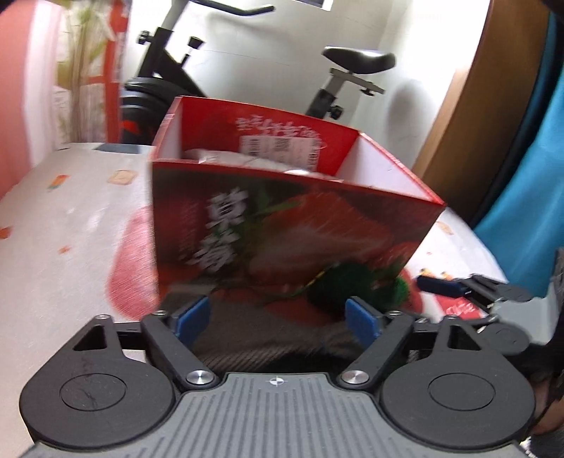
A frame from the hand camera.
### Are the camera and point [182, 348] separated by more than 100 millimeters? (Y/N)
N

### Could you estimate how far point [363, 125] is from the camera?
approximately 999 millimeters

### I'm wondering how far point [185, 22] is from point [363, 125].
approximately 866 millimeters

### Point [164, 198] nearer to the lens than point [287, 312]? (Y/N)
Y

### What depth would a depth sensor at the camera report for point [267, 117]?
approximately 365 millimeters

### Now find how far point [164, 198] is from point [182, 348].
approximately 134 millimeters

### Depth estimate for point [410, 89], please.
approximately 692 millimeters

